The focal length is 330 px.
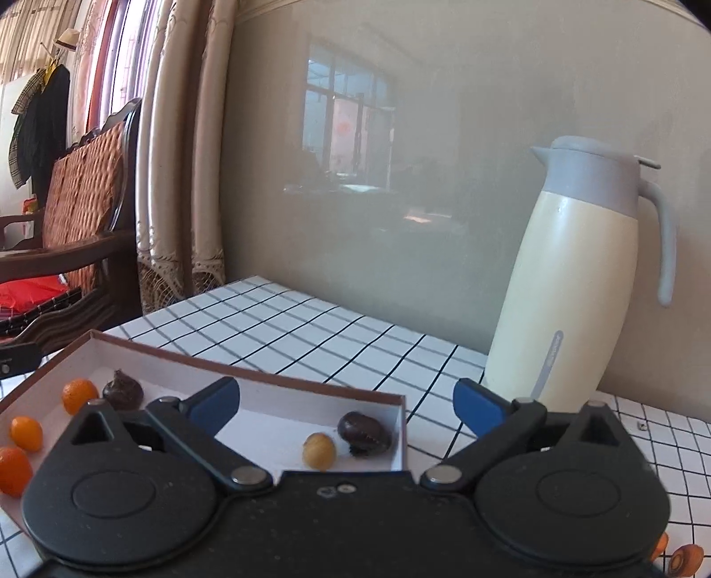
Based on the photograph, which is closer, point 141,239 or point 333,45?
point 333,45

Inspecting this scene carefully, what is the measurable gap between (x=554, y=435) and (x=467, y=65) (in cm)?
44.1

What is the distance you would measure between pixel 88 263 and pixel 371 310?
59.6 centimetres

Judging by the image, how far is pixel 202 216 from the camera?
1.857 ft

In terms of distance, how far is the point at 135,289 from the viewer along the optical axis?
26.42 inches

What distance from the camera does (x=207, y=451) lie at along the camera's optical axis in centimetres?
6.2

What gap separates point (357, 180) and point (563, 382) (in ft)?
1.251

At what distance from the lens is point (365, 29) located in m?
0.381

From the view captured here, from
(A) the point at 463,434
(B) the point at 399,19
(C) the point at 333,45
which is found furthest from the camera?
(C) the point at 333,45

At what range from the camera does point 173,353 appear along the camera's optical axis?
273mm

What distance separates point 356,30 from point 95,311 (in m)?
0.798

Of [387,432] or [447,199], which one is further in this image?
[447,199]

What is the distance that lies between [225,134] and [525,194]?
567 millimetres

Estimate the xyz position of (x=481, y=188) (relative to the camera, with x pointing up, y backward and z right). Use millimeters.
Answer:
(143, -378, 168)

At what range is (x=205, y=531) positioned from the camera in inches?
1.58

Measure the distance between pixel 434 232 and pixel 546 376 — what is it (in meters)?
0.244

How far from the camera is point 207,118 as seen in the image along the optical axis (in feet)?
1.623

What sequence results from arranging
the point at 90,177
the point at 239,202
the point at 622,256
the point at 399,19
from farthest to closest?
the point at 90,177
the point at 239,202
the point at 399,19
the point at 622,256

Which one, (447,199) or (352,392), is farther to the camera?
(447,199)

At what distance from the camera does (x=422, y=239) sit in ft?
1.447

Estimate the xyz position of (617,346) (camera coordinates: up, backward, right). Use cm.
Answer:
(-5.7, -32.1, 34.8)

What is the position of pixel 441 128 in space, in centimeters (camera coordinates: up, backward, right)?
(22.8, -38.0, 12.3)

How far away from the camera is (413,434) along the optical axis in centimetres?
27.6
